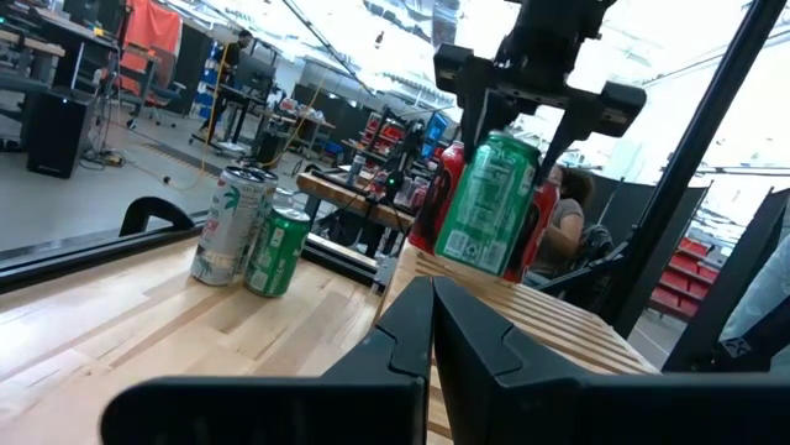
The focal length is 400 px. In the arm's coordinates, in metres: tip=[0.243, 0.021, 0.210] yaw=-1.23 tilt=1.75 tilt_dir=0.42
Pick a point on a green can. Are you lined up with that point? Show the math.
Green can: at (485, 203)
Spot straight below the gripper: below the image
Error right in the image ~ 0.059 m
Error up in the image ~ 0.244 m
Image right, in the arm's axes = (cos(yaw), sin(yaw)) = (cos(-1.23), sin(-1.23)) = (0.334, -0.942)
Image up, in the arm's axes = (-sin(yaw), cos(yaw)) = (0.942, 0.334)
Move = error right * image right + error up * image up = 0.059 * (0.334, -0.942) + 0.244 * (0.942, 0.334) = (0.250, 0.026) m
Goal = tip + move = (0.243, 0.021) + (0.250, 0.026) = (0.493, 0.047) m
Length of the move = sqrt(0.250**2 + 0.026**2) = 0.251 m
Lined up (within 0.02 m)? 0.251 >= 0.02, so no
